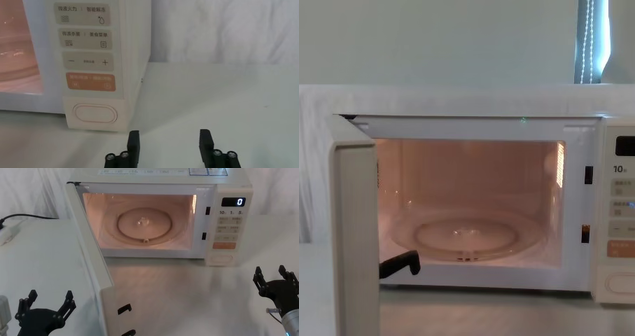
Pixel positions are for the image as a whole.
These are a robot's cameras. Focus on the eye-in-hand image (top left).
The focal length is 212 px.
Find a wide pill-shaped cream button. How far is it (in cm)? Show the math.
Pixel: (94, 113)
Endpoints: (73, 112), (116, 114)
Apparent size = sqrt((116 - 73)^2 + (114 - 112)^2) = 43 px
True size: about 5.7 cm
Depth = focal length * true size / apparent size = 212 * 5.7 / 43 = 28.1 cm
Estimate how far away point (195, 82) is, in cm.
43.6
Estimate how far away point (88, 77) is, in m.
0.246
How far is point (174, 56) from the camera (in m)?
0.603
